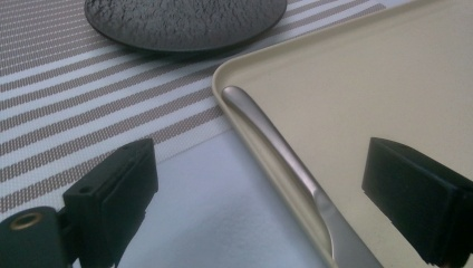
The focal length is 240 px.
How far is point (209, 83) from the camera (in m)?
0.21
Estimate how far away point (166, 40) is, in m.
0.21
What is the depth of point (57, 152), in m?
0.16
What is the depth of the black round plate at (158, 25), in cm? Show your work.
Real size ≈ 16.5 cm
Edges: (93, 26), (272, 26)
Size in pixels = 272 − 93 = 179 px
Distance from the camera = focal length × real size ÷ size in pixels = 240 × 16.5 ÷ 179 = 22.1 cm
